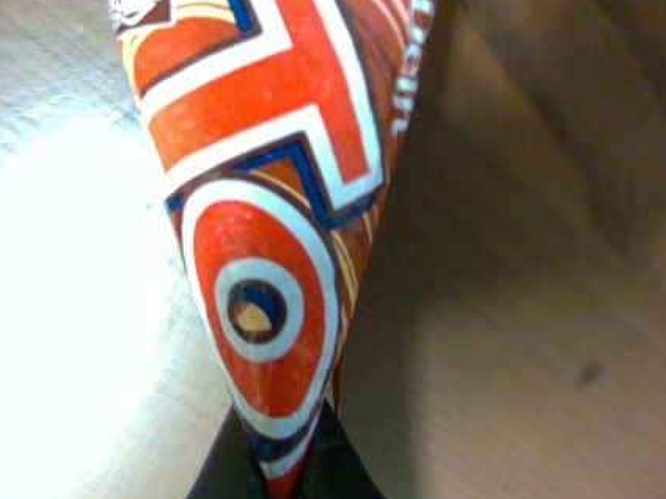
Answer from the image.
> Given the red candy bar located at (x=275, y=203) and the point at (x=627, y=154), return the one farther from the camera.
the point at (x=627, y=154)
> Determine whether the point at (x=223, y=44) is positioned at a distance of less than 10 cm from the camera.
yes
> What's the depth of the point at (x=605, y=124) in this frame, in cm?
around 9.8 cm
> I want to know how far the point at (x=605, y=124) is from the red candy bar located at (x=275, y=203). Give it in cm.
around 6.9 cm
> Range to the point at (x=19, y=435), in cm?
around 11.5 cm
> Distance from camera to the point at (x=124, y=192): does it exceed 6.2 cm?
yes
